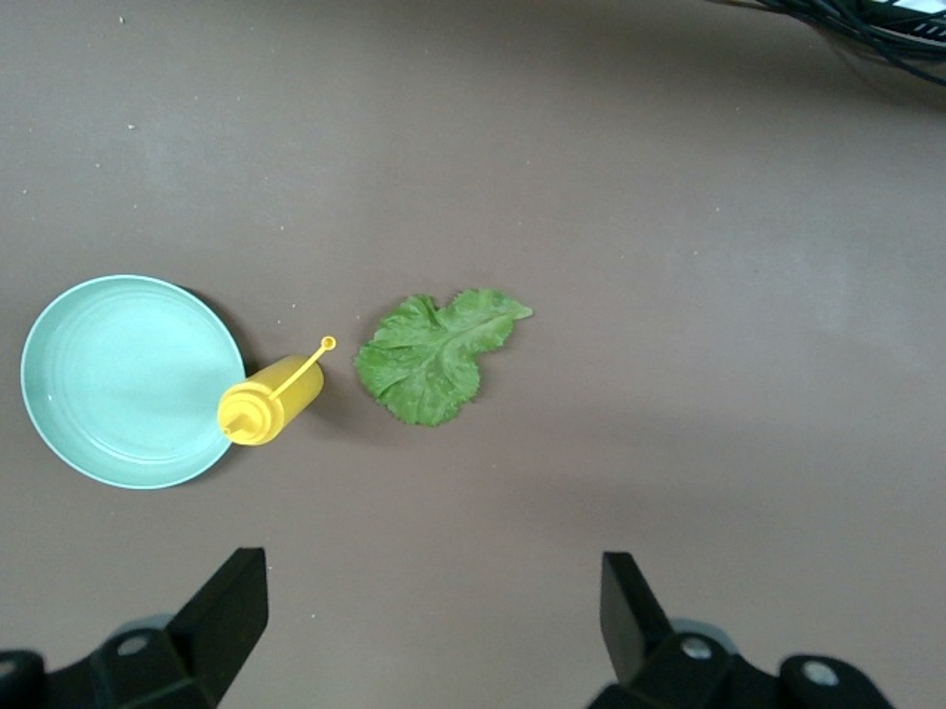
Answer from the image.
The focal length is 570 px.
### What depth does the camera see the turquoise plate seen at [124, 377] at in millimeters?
533

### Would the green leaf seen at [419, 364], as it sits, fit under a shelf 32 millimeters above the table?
yes

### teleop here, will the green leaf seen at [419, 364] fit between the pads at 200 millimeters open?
yes

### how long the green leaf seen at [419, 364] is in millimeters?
142

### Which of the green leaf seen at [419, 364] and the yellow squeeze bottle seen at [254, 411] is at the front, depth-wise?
yellow squeeze bottle

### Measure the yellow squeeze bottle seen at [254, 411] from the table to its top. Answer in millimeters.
153

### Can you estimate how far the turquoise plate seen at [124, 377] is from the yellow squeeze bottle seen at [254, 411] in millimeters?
223

